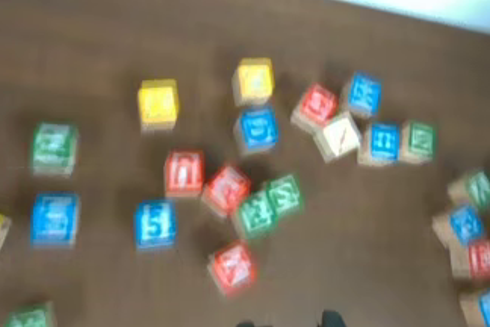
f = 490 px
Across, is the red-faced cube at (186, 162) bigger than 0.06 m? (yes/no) No.
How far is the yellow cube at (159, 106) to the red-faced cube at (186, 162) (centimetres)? 5.5 cm.
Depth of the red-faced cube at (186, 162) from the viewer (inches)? 16.9 in.
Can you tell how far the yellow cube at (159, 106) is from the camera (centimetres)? 43.0 cm.
